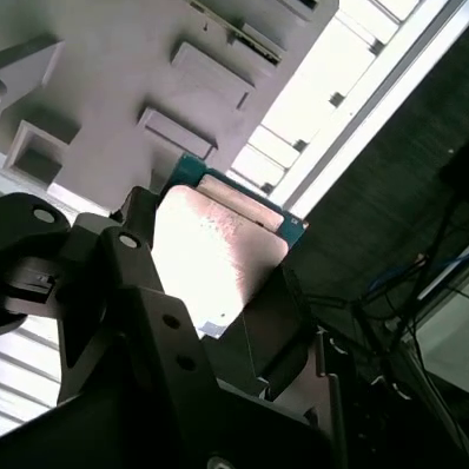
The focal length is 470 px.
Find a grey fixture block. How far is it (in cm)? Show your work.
Location: (198, 66)
Opposite edges: (176, 52), (246, 98)
Apparent size = sqrt((246 - 176)^2 + (98 - 52)^2) = 84 px
True size: about 5.4 cm
Depth = focal length * true size / apparent size = 470 * 5.4 / 84 = 30.2 cm
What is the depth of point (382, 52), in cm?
31.2
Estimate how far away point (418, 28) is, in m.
0.303
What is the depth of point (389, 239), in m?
1.324
